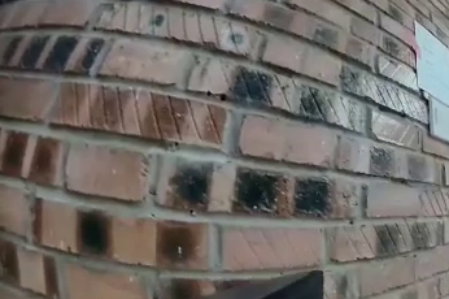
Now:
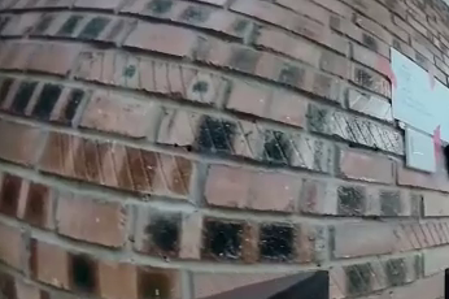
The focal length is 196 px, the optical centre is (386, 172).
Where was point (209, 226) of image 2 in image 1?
[243, 178]
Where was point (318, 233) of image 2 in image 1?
[352, 190]
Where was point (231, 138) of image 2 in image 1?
[268, 90]
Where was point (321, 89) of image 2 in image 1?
[353, 51]
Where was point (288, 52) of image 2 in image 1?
[321, 14]
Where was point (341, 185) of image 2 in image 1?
[373, 145]
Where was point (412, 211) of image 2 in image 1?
[434, 178]
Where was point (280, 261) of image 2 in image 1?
[315, 217]
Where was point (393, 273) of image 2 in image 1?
[418, 237]
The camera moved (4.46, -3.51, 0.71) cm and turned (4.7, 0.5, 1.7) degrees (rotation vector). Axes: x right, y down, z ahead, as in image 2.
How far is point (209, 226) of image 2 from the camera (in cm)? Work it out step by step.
Match in image 1: (243, 178)
Lens distortion: too large to triangulate
Depth ≈ 17.1 cm
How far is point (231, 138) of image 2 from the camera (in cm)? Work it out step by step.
Match in image 1: (268, 90)
Lens distortion: too large to triangulate
Depth ≈ 20.4 cm
